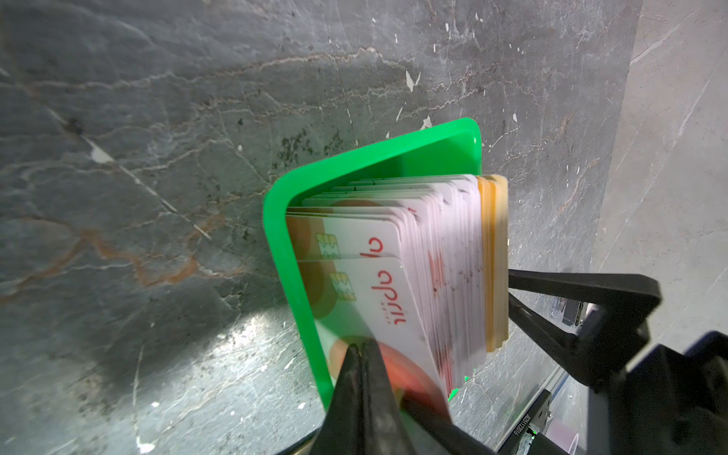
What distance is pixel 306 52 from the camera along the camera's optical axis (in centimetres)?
10.0

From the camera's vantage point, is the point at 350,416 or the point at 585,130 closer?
the point at 350,416

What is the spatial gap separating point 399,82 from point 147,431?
0.558ft

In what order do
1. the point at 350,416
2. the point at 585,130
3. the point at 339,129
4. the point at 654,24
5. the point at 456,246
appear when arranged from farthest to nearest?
the point at 654,24
the point at 585,130
the point at 339,129
the point at 456,246
the point at 350,416

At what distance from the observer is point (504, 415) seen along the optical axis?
12.65 inches

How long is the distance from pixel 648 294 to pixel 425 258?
12.0 centimetres

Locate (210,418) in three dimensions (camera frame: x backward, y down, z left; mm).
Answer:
(-101, 76, 61)

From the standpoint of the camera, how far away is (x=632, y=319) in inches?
4.93

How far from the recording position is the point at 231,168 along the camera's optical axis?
91mm

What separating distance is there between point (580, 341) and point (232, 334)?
0.600ft

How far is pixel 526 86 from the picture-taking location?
21.3 cm

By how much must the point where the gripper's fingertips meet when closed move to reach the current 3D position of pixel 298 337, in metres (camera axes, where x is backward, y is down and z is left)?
(-0.025, 0.003, 0.030)

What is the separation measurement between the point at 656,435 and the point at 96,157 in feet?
0.726

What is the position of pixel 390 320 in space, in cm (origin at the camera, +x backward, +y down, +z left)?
(-8.2, 3.2, -0.9)

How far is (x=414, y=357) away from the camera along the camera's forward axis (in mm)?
84

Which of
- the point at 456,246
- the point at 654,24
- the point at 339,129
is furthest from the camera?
the point at 654,24

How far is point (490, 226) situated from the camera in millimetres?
105

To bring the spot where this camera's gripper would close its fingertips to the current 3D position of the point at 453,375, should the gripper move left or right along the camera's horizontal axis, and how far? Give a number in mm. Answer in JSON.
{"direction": "right", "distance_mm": 38}

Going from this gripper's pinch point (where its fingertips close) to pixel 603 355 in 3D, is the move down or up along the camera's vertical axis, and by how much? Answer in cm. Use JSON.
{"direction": "down", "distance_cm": 2.0}

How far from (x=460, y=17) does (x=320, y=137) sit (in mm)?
116

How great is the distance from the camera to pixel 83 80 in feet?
0.220

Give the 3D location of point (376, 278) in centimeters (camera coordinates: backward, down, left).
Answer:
(-7.9, 1.8, -0.4)

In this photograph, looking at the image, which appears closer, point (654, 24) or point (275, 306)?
point (275, 306)

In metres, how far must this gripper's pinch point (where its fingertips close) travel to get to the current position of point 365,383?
0.022

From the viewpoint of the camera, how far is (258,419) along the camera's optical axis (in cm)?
11.4

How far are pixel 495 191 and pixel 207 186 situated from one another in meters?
0.109
